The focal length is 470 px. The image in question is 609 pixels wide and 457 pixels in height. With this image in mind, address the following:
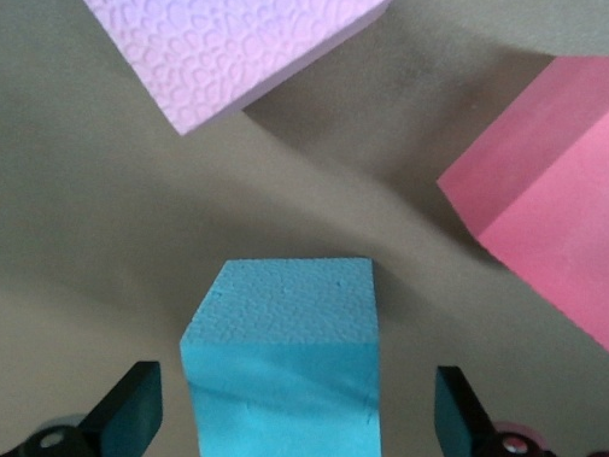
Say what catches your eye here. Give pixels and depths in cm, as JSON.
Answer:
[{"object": "sky blue block", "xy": [282, 369], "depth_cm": 13.7}]

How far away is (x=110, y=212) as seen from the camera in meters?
0.191

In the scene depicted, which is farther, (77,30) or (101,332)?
(101,332)

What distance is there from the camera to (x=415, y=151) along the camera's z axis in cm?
16.9

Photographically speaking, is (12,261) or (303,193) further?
(12,261)

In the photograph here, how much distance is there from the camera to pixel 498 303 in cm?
18.7

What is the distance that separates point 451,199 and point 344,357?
0.060 metres

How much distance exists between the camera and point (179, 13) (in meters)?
0.101

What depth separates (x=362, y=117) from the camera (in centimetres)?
16.6

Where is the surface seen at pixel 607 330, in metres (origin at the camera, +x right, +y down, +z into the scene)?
(0.082, 0.028, 0.123)

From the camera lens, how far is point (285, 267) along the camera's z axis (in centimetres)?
18.2

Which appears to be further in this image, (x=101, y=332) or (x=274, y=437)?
(x=101, y=332)

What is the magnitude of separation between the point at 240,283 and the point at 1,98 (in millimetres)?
114

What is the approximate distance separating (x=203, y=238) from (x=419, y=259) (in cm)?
8.7

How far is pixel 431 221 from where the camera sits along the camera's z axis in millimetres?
178

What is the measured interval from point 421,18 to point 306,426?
0.447 feet

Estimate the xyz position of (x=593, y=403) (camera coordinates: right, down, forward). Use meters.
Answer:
(0.127, 0.077, 0.200)

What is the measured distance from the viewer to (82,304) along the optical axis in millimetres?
208
